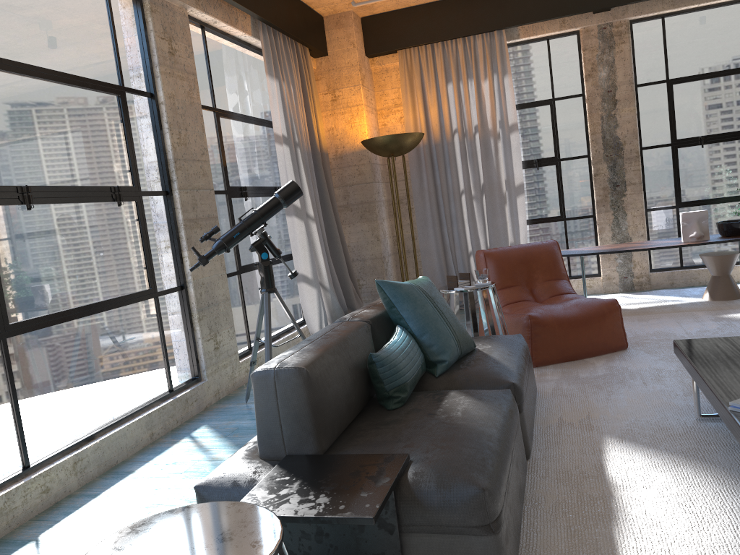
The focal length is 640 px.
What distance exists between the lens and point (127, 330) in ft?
12.0

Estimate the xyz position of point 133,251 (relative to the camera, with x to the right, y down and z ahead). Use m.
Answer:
(-1.40, -0.15, 3.79)

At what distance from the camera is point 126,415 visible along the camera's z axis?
141 inches

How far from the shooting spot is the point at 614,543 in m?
2.05

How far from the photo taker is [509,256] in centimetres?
479

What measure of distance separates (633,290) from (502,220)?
1527 mm

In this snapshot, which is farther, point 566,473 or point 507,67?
point 507,67

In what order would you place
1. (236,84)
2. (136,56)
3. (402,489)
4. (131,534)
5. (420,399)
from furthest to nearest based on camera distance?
(236,84)
(136,56)
(420,399)
(402,489)
(131,534)

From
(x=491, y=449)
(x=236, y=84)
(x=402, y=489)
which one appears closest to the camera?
(x=402, y=489)

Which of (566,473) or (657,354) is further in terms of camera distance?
(657,354)

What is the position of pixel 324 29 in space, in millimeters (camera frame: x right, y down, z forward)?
(-467, -2561, 6632)

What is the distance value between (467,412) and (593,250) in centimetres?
404

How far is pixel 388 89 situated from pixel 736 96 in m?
3.46

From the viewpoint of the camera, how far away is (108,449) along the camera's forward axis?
3.33 m

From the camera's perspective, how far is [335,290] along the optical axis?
6.08 m

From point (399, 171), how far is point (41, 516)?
5.17 metres

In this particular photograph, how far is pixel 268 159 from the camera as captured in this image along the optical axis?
5.70m

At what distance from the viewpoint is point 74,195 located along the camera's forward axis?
11.0ft

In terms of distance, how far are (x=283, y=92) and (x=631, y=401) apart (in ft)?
12.5

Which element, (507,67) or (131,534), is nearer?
(131,534)

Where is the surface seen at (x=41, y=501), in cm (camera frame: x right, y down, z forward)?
(-148, 101, 289)

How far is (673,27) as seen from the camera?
247 inches

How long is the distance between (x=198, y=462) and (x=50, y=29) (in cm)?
235
